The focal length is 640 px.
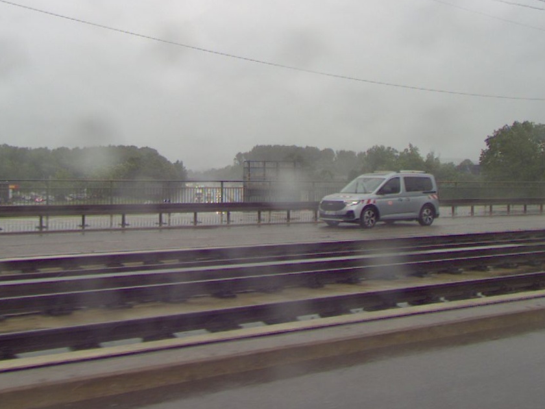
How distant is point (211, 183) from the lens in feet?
85.1

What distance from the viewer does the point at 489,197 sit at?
30.9 meters

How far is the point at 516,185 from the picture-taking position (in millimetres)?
38411

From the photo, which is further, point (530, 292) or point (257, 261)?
point (257, 261)

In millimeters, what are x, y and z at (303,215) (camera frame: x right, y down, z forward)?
(1056, 365, 23288)

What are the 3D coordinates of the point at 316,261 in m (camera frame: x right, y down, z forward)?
(0.62, 0.80, 9.62)

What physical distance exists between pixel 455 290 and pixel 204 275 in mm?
2849

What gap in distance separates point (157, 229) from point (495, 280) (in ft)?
30.6

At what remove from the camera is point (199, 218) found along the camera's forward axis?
20627 millimetres

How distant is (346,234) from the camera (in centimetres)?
1338

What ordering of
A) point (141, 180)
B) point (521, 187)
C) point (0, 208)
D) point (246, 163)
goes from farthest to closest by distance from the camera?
1. point (246, 163)
2. point (521, 187)
3. point (141, 180)
4. point (0, 208)

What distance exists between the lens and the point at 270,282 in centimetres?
808

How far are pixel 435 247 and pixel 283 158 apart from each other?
42630 mm

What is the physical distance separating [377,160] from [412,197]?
6.20 feet

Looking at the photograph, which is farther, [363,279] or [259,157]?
[259,157]

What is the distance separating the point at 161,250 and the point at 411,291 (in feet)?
15.2

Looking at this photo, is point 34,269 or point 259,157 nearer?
point 34,269

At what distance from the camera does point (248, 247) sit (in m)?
11.9

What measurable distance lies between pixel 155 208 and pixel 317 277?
1291 cm

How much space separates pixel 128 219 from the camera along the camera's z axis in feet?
62.4

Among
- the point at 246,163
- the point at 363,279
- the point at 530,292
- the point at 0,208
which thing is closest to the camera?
the point at 530,292

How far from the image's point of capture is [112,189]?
76.0ft

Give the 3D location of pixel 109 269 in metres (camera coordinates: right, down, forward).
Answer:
(-1.99, 0.77, 7.64)
